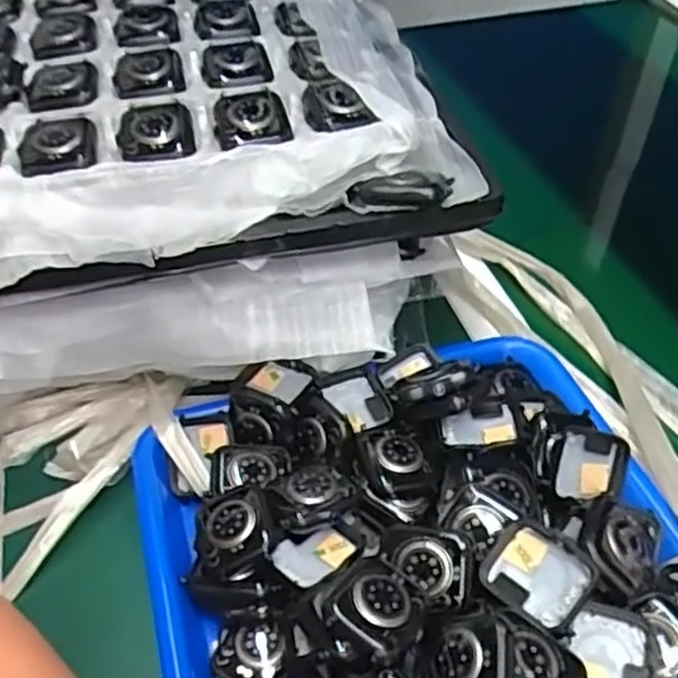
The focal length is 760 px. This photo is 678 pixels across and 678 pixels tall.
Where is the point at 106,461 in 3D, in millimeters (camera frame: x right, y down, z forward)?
(-127, 67, 406)

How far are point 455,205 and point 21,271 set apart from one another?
214 mm

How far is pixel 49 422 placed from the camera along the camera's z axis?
448 mm

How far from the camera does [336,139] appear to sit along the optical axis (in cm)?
38.2

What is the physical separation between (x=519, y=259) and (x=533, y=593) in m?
0.275

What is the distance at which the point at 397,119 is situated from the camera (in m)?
0.383

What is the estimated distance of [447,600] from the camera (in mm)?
333

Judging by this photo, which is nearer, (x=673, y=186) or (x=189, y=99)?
(x=189, y=99)

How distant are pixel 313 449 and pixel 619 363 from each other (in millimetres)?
201

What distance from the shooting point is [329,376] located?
431 millimetres

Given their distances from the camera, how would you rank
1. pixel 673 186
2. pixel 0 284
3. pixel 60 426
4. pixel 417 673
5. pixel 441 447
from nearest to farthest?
pixel 417 673 < pixel 0 284 < pixel 441 447 < pixel 60 426 < pixel 673 186

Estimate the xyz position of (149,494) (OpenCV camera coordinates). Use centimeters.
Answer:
(-10.2, 8.4, 40.2)

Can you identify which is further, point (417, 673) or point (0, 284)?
point (0, 284)

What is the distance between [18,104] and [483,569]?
34.7 cm

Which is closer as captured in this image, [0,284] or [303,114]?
[0,284]

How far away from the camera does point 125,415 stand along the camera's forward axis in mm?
430

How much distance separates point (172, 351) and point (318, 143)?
0.437 feet

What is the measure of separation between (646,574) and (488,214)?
0.191 m

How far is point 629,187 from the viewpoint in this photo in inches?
41.35

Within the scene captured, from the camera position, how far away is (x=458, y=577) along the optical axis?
33.6 centimetres

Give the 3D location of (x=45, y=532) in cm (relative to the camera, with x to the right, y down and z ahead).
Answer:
(-15.2, 10.0, 38.1)

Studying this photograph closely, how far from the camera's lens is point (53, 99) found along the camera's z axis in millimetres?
412

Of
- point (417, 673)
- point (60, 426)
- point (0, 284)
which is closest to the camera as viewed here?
point (417, 673)
